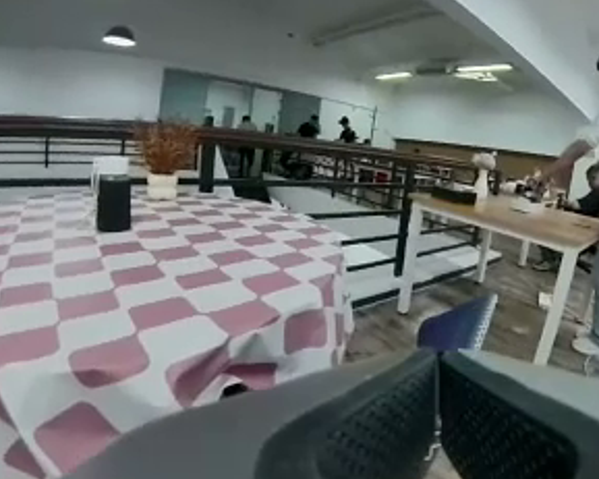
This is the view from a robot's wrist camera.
Which sits further from the lens, pixel (187, 75) or pixel (282, 224)?
1. pixel (282, 224)
2. pixel (187, 75)

2

Which one is more distant from the lens: pixel (382, 52) or pixel (442, 467)?
1. pixel (442, 467)
2. pixel (382, 52)

2

Distance from camera: which is greater, pixel (305, 276) or pixel (179, 77)?
1. pixel (179, 77)
2. pixel (305, 276)

1

What depth would a depth sensor at the camera report for pixel (542, 305)?
1. 0.54 metres
2. 3.20 metres
3. 0.97 metres
4. 1.76 metres

4

Any idea how far pixel (442, 467) is from pixel (179, 77)?
1. 6.67 metres
2. 3.06 metres
3. 1.41 metres

1

how far apart pixel (305, 276) and pixel (542, 305)
1. 0.29 metres
2. 2.09 metres
3. 0.55 metres
4. 1.08 metres

2

Work out how far pixel (187, 75) is from pixel (382, 52).
1. 9.24 metres
2. 14.48 metres
3. 3.76 metres
4. 5.89 metres

3

